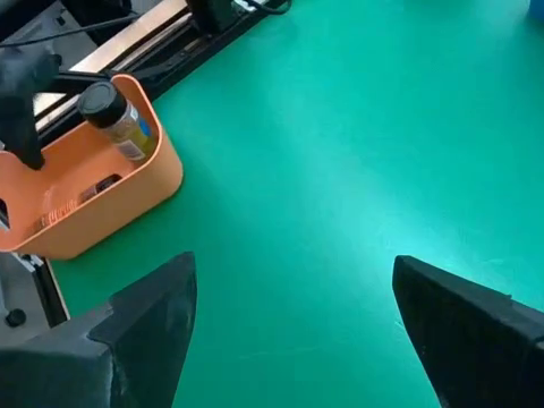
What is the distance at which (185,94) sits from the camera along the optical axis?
0.50 metres

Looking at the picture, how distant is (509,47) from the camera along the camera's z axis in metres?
0.40

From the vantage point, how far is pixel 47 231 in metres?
0.35

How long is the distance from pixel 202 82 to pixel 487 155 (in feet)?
1.16

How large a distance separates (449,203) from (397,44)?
0.693ft

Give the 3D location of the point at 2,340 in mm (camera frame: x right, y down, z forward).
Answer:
(-1019, 517, 1354)

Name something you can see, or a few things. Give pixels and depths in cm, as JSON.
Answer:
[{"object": "dark-lidded jar", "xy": [113, 113], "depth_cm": 35.0}]

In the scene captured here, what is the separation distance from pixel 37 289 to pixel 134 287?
0.43 metres

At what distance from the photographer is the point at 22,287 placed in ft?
4.67

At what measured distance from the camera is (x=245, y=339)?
33.8cm

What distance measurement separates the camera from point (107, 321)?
64mm

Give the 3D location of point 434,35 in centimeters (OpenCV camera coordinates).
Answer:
(18.8, -19.5, 42.9)

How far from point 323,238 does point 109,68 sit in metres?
0.42

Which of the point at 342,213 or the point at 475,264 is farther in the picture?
the point at 342,213

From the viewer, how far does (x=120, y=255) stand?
41.3cm

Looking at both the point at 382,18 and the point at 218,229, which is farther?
the point at 382,18

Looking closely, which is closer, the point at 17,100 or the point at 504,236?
the point at 17,100

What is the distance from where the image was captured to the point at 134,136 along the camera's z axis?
37.2cm
